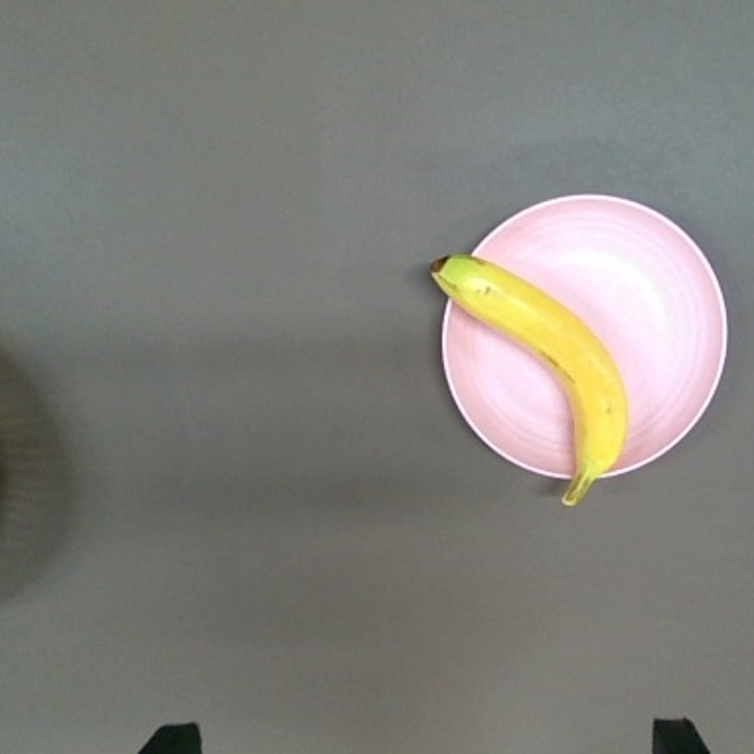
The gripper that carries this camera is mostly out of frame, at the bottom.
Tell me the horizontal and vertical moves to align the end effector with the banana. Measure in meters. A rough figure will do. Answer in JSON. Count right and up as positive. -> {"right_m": 0.06, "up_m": 0.08}
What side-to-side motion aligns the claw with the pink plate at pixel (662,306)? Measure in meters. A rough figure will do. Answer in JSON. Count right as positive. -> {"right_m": 0.14}
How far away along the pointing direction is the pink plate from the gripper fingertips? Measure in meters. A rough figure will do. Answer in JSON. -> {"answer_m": 0.39}
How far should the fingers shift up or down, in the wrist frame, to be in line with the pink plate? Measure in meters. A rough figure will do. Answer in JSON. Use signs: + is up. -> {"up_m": 0.12}
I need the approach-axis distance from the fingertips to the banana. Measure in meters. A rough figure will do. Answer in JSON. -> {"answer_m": 0.36}
